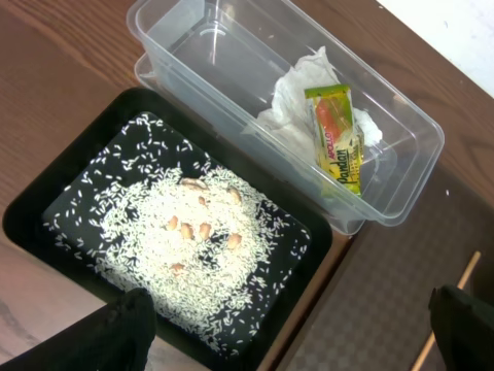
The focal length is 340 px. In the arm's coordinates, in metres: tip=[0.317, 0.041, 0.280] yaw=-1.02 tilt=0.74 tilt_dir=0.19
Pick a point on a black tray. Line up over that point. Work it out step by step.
Black tray: at (42, 199)
Going straight down, the gripper lands at: (208, 272)
Error right in the picture ≈ -0.166 m
Error up in the picture ≈ 0.068 m
Picture right, in the arm's axes = (cos(yaw), sin(yaw)) = (cos(-1.02), sin(-1.02)) = (0.523, -0.852)
Picture up, in the arm's axes = (-sin(yaw), cos(yaw)) = (0.852, 0.523)
Move = error right × picture right + error up × picture up = -0.166 × (0.523, -0.852) + 0.068 × (0.852, 0.523) = (-0.029, 0.177) m
New position = tip + move = (0.317, 0.041) + (-0.029, 0.177) = (0.288, 0.218) m
Length of the move = √((-0.029)² + 0.177²) = 0.179 m
Already lined up (within 0.02 m)? 0.179 ≥ 0.02, so no
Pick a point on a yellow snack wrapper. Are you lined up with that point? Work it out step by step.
Yellow snack wrapper: at (340, 135)
Going straight down, the gripper lands at: (208, 272)
Error right in the picture ≈ 0.137 m
Error up in the picture ≈ 0.159 m
Picture right, in the arm's axes = (cos(yaw), sin(yaw)) = (cos(-1.02), sin(-1.02)) = (0.523, -0.852)
Picture up, in the arm's axes = (-sin(yaw), cos(yaw)) = (0.852, 0.523)
Move = error right × picture right + error up × picture up = 0.137 × (0.523, -0.852) + 0.159 × (0.852, 0.523) = (0.207, -0.034) m
New position = tip + move = (0.317, 0.041) + (0.207, -0.034) = (0.524, 0.007) m
Length of the move = √(0.207² + (-0.034)²) = 0.210 m
Lined up (within 0.02 m)? 0.210 ≥ 0.02, so no
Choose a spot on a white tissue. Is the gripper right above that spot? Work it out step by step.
White tissue: at (284, 120)
Going straight down, the gripper lands at: (208, 272)
Error right in the picture ≈ 0.076 m
Error up in the picture ≈ 0.179 m
Picture right, in the arm's axes = (cos(yaw), sin(yaw)) = (cos(-1.02), sin(-1.02)) = (0.523, -0.852)
Picture up, in the arm's axes = (-sin(yaw), cos(yaw)) = (0.852, 0.523)
Move = error right × picture right + error up × picture up = 0.076 × (0.523, -0.852) + 0.179 × (0.852, 0.523) = (0.192, 0.029) m
New position = tip + move = (0.317, 0.041) + (0.192, 0.029) = (0.509, 0.070) m
Length of the move = √(0.192² + 0.029²) = 0.194 m
Lined up (within 0.02 m)? 0.194 ≥ 0.02, so no
